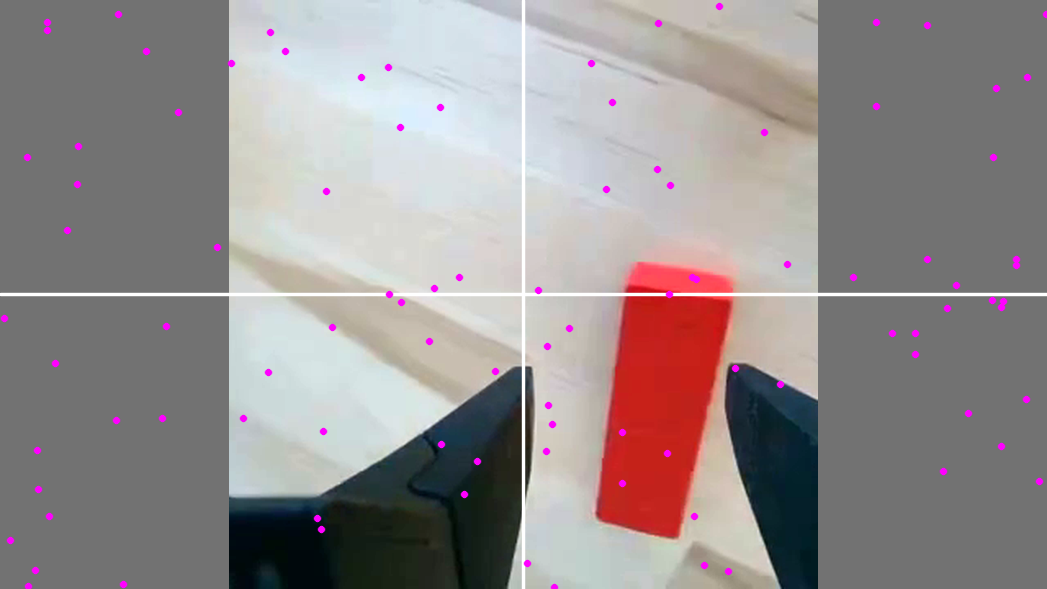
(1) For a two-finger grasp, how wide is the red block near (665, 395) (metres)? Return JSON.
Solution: {"estimate_m": 0.024}
